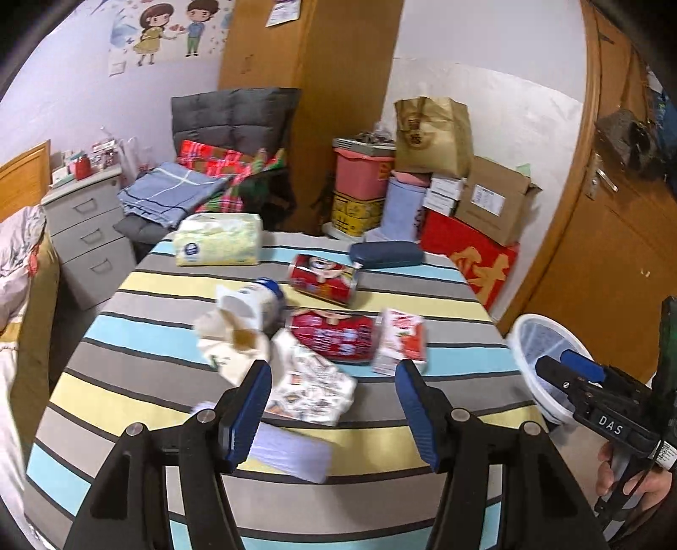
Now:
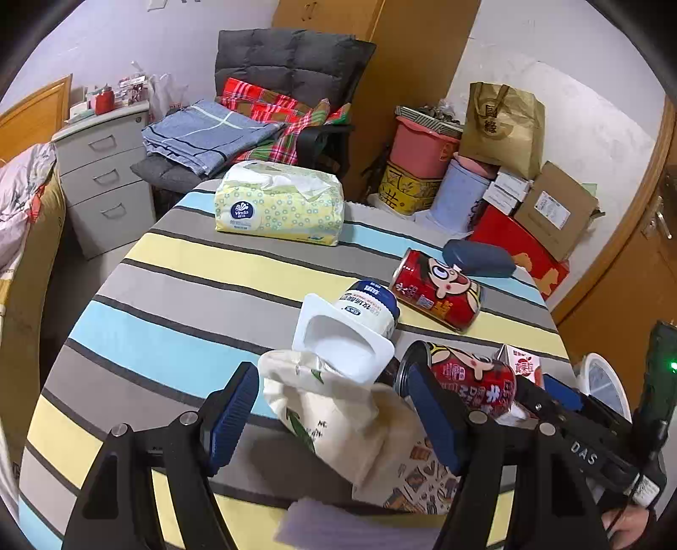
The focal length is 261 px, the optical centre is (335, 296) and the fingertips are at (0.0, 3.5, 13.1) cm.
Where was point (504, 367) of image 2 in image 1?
[364, 318]
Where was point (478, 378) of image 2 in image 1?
[332, 323]
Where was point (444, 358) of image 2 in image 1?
[303, 313]
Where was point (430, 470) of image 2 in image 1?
[305, 393]
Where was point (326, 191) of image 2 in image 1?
[244, 227]
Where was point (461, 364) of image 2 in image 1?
[316, 315]
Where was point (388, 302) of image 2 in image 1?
[273, 287]
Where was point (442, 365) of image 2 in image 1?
[299, 317]
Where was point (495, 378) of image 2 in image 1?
[350, 323]
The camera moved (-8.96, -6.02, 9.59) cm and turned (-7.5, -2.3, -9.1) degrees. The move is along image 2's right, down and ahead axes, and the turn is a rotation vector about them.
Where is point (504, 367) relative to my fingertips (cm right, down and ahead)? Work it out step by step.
In image 1: (364, 318)
Lens distortion: too large to triangulate
Depth ~ 15.6 cm
Right of the camera ~ 12.4 cm
Down from the camera ~ 5.2 cm
Offset = (right, down, depth) - fingertips = (12.4, 5.2, 15.6) - (0.0, 3.5, 13.1) = (12.4, 1.7, 2.5) cm
Between the fingers? no
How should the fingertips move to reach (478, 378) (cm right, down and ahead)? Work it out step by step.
In image 1: (332, 323)
Lens distortion: too large to triangulate
Depth ~ 14.6 cm
Right of the camera ~ 9.3 cm
Down from the camera ~ 5.3 cm
Offset = (right, down, depth) - fingertips = (9.3, 5.3, 14.6) - (0.0, 3.5, 13.1) = (9.3, 1.8, 1.5) cm
Between the fingers? no
